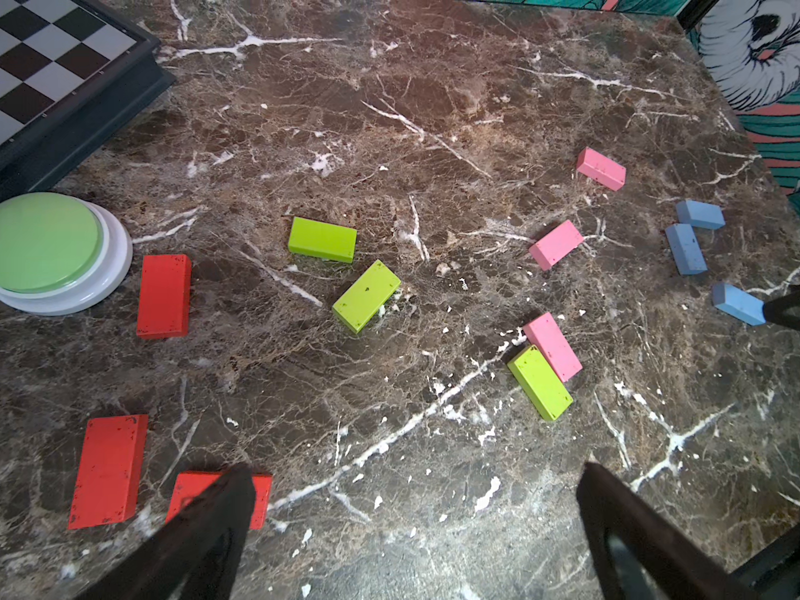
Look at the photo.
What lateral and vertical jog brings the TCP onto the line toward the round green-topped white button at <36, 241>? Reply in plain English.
0.263 metres to the left and 0.011 metres up should do it.
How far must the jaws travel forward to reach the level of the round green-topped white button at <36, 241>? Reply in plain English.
Around 0.161 metres forward.
